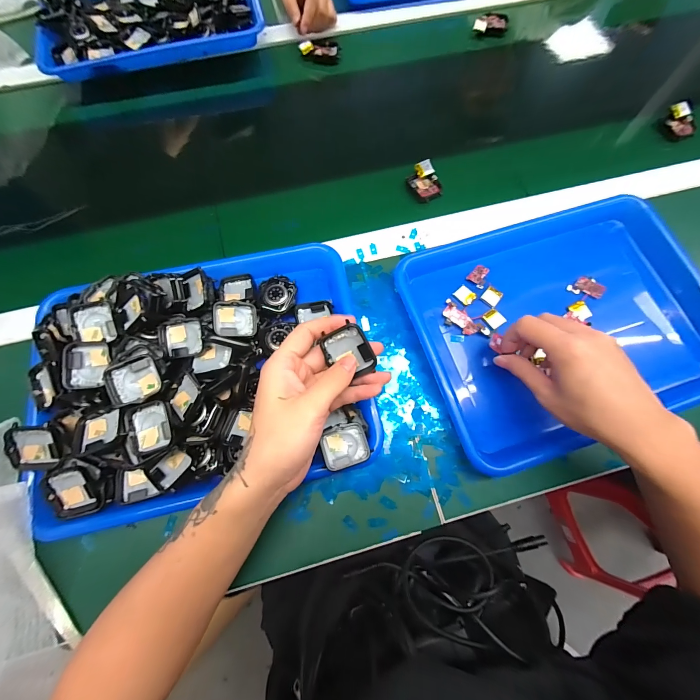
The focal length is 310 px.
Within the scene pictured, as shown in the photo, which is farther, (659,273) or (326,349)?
(659,273)

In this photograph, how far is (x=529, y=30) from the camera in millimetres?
937

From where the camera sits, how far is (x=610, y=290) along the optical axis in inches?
16.63

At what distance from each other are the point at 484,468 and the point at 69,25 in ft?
2.596

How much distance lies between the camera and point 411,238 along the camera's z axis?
396 mm

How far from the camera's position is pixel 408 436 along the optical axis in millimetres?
328

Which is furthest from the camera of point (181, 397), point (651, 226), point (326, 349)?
point (651, 226)

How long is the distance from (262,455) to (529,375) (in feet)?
0.789

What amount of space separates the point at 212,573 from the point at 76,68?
67.7 cm

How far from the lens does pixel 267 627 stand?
0.437m

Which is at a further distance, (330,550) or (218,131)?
(218,131)

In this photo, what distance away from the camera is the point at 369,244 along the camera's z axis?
39.3 cm

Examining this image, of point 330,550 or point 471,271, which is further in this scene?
point 471,271

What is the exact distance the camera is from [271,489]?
0.732 feet

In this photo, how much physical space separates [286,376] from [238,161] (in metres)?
1.005

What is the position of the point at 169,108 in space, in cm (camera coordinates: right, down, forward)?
(-31.9, -42.6, 55.0)

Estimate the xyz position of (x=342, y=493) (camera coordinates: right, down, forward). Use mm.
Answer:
(-8, 144, 313)

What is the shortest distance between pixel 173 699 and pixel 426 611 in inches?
30.92

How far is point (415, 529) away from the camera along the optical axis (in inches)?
11.97

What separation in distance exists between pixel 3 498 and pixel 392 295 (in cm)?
40.6

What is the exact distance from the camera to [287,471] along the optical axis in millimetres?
220

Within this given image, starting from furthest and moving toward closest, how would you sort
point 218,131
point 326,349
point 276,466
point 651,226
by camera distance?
point 218,131
point 651,226
point 326,349
point 276,466

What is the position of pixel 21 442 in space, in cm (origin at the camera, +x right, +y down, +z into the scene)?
(-29.1, 8.2, 27.7)
